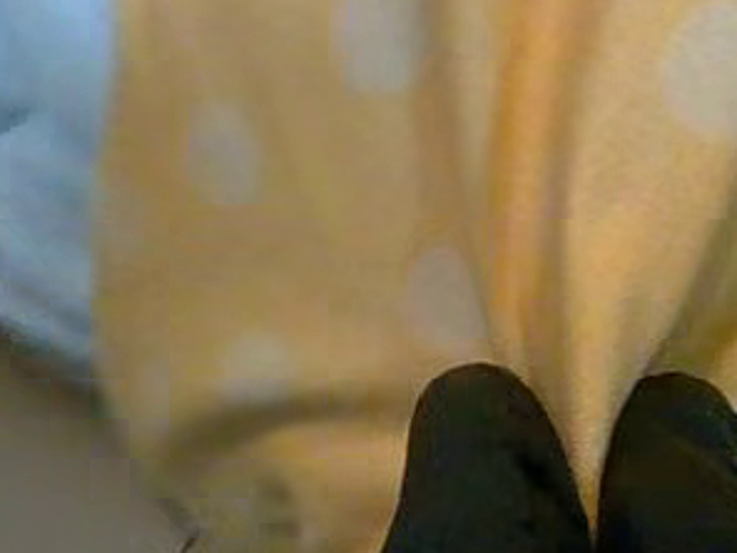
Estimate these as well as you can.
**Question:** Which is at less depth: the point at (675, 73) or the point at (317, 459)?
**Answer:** the point at (675, 73)

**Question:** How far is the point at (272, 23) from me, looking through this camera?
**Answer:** 4.6 inches

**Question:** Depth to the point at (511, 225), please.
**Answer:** 3.7 inches

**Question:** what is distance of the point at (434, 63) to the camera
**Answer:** 4.0 inches

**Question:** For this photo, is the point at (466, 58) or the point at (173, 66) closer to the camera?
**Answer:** the point at (466, 58)

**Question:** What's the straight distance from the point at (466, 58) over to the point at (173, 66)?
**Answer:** 1.7 inches

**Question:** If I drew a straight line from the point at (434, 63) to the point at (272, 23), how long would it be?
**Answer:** 0.9 inches

